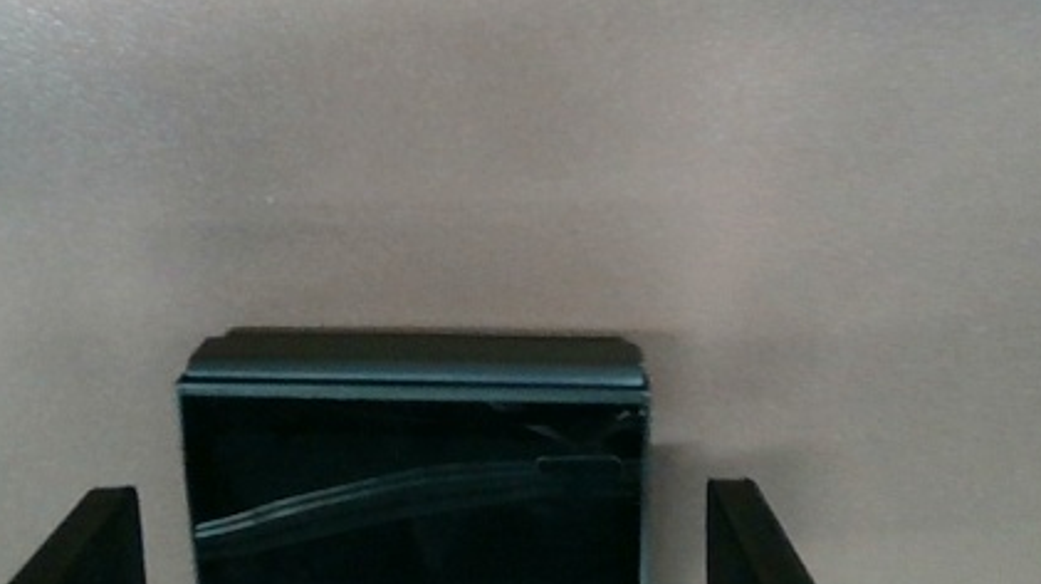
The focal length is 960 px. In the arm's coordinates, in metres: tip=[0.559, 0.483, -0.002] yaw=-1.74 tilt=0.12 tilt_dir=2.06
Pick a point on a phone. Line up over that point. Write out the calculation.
Phone: at (414, 548)
Where the gripper would land: (424, 500)
Error right in the picture ≈ 0.001 m
Error up in the picture ≈ 0.003 m
Picture right, in the arm's axes = (cos(yaw), sin(yaw)) = (cos(-1.74), sin(-1.74)) = (-0.168, -0.986)
Picture up, in the arm's axes = (-sin(yaw), cos(yaw)) = (0.986, -0.168)
Move = error right × picture right + error up × picture up = 0.001 × (-0.168, -0.986) + 0.003 × (0.986, -0.168) = (0.003, -0.001) m
New position = tip + move = (0.559, 0.483) + (0.003, -0.001) = (0.562, 0.482) m
Distance to move = √(0.003² + (-0.001)²) = 0.003 m
Lined up already (within 0.02 m)? 0.003 < 0.02, so yes
